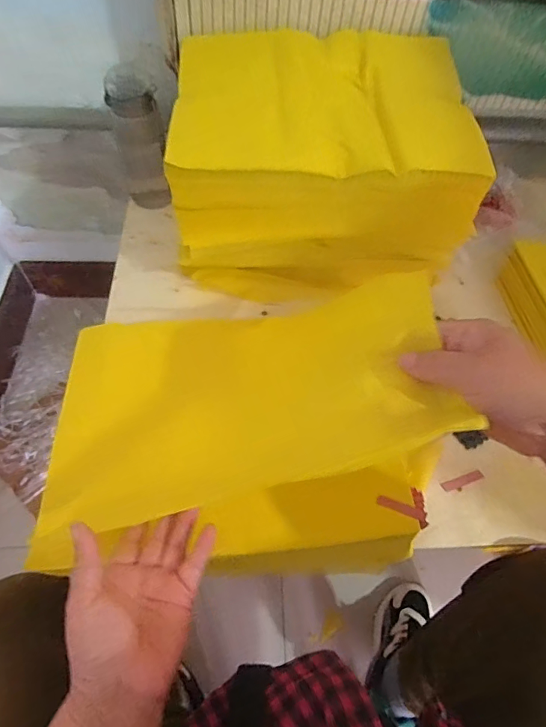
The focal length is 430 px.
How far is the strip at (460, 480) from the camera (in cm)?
48.9
